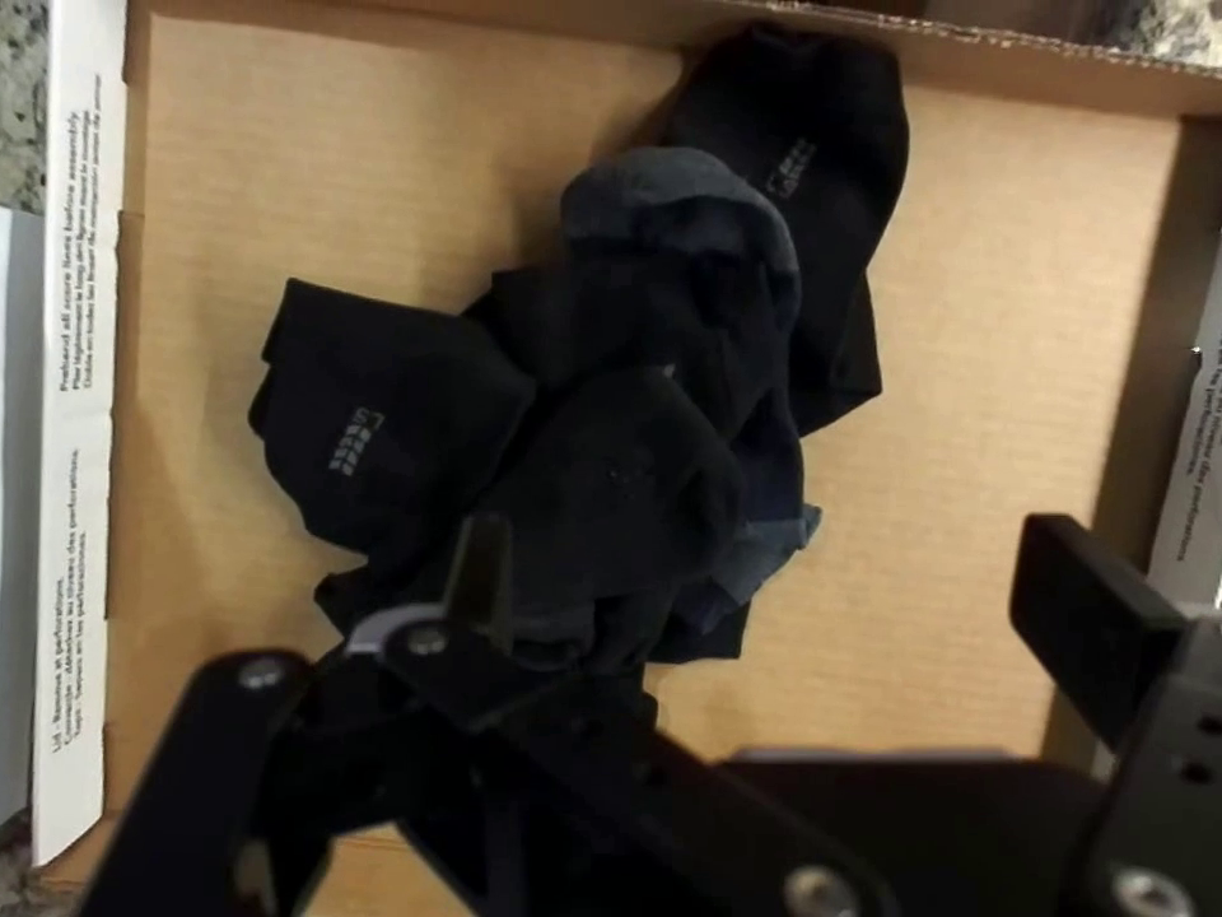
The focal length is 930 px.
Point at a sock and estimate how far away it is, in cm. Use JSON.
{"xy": [395, 396], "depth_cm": 30.8}
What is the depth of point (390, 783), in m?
0.12
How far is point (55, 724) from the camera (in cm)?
33.2
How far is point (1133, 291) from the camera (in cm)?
33.7
